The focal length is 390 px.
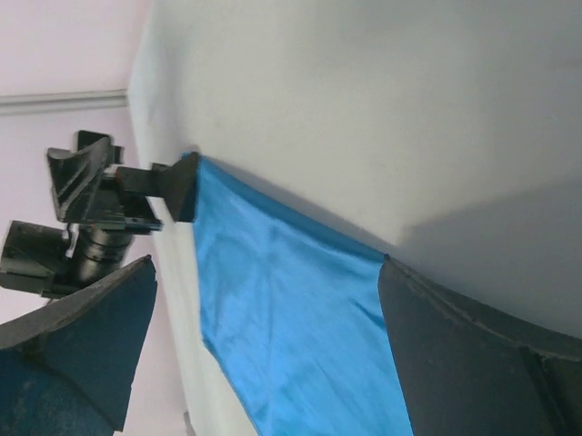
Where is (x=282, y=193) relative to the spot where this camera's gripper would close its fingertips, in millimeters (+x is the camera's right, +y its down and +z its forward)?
(4, -31, 82)

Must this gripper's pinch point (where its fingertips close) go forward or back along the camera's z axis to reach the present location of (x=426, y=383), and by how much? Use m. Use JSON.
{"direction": "back", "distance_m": 0.043}

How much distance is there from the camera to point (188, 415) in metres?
0.844

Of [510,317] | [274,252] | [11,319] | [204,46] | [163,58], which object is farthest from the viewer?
[11,319]

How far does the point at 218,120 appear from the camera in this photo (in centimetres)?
31.0

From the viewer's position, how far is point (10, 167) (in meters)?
0.722

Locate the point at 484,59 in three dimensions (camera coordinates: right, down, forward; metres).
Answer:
(0.052, -0.043, 0.109)

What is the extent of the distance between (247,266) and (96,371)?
0.211m

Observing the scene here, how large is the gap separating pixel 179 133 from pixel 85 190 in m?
0.142

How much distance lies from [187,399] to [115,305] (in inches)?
31.52

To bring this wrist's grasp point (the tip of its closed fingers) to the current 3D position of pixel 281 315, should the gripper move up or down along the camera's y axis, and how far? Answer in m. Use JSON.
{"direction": "down", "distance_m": 0.049}

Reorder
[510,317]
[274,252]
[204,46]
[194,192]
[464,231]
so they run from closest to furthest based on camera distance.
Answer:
1. [510,317]
2. [464,231]
3. [274,252]
4. [204,46]
5. [194,192]

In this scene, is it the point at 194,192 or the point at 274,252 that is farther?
the point at 194,192

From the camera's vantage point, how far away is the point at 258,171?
0.844 ft

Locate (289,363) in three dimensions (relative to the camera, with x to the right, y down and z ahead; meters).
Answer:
(-0.001, 0.100, 0.269)

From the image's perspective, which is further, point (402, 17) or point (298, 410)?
point (298, 410)

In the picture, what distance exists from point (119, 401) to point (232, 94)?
216 mm

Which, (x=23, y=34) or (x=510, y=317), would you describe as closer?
(x=510, y=317)

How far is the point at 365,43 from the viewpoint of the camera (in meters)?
0.148

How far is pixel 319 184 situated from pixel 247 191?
0.091m

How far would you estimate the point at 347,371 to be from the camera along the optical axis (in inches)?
7.92

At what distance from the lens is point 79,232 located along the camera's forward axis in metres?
0.407

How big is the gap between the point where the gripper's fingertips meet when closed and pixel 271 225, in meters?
0.097

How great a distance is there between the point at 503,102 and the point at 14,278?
45.7 centimetres

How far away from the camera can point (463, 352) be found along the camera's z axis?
0.087 metres

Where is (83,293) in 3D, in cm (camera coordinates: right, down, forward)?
(-5.5, 2.0, 10.0)

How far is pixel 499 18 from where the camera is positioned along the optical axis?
0.103 m
